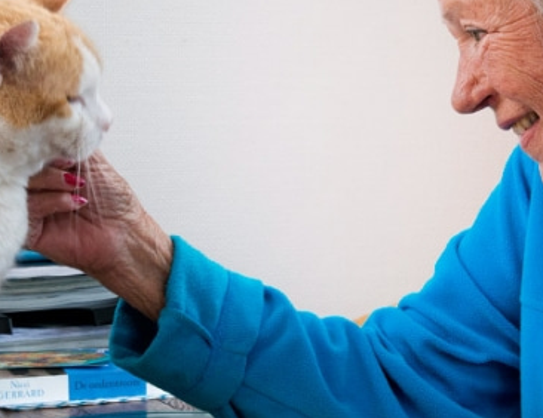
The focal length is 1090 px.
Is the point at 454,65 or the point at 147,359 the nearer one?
the point at 147,359

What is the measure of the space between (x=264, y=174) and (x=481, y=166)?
1.54ft

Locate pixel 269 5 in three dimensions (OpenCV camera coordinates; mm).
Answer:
(-4, -369, 1972)

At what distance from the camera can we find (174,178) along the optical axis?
194cm

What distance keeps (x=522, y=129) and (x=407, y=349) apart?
0.90 ft

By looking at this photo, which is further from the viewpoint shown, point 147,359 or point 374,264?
point 374,264

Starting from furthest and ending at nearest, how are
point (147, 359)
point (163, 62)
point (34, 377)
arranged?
point (163, 62) → point (34, 377) → point (147, 359)

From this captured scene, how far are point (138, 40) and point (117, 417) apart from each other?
2.66 feet

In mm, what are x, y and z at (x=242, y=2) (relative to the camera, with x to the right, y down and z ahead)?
(-52, -370, 1953)

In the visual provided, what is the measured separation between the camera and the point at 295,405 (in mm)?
1085

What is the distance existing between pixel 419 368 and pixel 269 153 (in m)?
0.89

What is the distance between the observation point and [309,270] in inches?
81.1

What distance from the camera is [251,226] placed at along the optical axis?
2.01m

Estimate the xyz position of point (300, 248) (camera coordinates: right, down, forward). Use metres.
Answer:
(0.05, 0.07, 2.05)

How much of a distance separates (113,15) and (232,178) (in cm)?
36

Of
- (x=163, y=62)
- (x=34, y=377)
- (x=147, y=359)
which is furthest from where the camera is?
(x=163, y=62)

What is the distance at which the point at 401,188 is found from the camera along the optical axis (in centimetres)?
212

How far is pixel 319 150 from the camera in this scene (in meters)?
2.04

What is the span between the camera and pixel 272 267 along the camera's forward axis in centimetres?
203

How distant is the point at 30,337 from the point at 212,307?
437 millimetres

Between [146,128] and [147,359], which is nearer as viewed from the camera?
[147,359]

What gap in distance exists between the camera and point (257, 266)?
2019 millimetres

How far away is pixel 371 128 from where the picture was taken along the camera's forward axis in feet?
6.81
